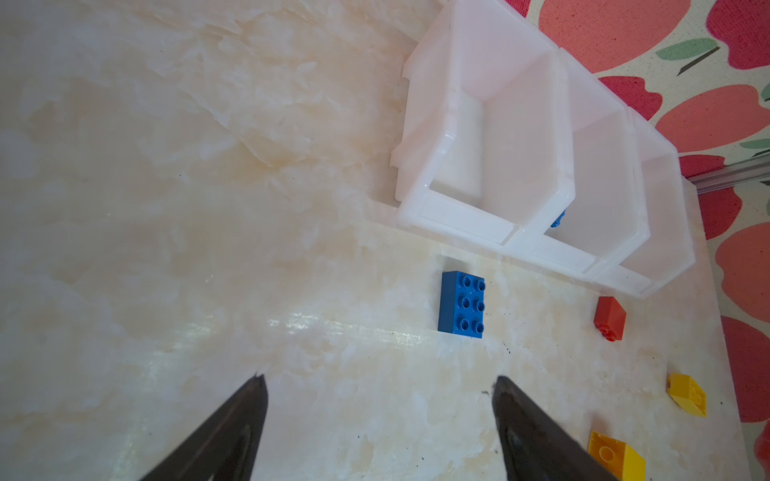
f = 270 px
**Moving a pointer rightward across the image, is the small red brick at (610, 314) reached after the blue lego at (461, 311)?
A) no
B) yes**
B)

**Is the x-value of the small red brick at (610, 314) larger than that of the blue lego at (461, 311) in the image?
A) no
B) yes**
B)

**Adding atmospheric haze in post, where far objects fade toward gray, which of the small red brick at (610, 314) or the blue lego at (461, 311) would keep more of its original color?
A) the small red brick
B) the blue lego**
B)

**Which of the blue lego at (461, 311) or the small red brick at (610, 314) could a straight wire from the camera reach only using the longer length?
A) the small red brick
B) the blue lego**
A)

